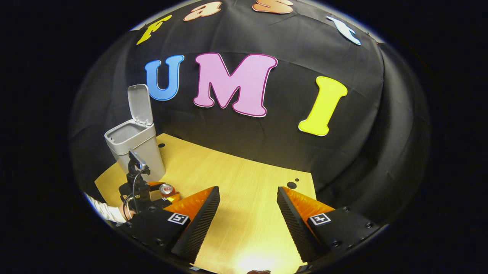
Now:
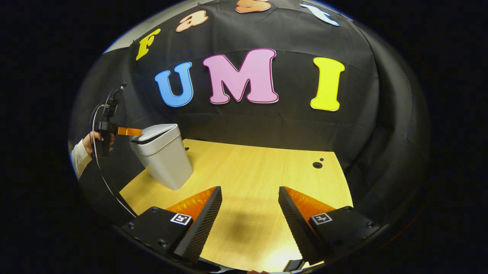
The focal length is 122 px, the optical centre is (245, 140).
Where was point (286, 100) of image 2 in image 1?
[274, 117]
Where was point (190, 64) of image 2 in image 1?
[182, 57]
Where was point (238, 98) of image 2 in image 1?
[223, 104]
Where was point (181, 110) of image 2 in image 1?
[163, 104]
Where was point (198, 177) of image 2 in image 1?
[169, 181]
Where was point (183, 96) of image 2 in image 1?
[168, 91]
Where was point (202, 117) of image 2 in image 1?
[183, 117]
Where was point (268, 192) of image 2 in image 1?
[236, 208]
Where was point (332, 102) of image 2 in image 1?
[321, 126]
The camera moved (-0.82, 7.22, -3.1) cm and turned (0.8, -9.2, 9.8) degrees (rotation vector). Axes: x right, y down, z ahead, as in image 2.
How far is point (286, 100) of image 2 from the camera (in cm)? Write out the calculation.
Match in image 1: (274, 117)
Lens distortion: too large to triangulate
Depth ≈ 50.5 cm
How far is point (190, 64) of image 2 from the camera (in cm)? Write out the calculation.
Match in image 1: (182, 57)
Lens distortion: too large to triangulate
Depth ≈ 48.3 cm
